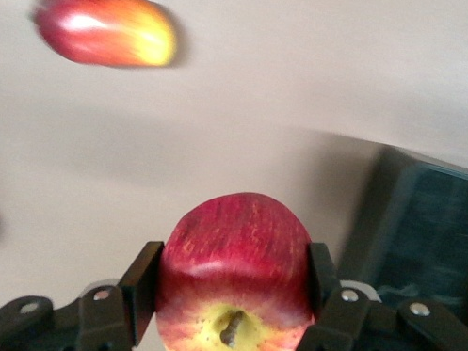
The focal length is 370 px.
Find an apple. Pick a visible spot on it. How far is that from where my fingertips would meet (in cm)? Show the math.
Where the fingertips would meet: at (235, 270), depth ≈ 16.4 cm
Apple: at (233, 275), depth ≈ 12.6 cm
Ahead = object depth - fingertip depth = 12.6 - 16.4 = -3.8 cm
Right of the fingertips ≈ 0.2 cm
Down from the fingertips ≈ -1.3 cm
Distance = sqrt(ahead^2 + right^2 + down^2) = sqrt((-3.8)^2 + 0.2^2 + (-1.3)^2) = 4.0 cm
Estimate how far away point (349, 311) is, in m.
0.106
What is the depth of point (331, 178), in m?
0.372
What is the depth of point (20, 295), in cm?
41.9
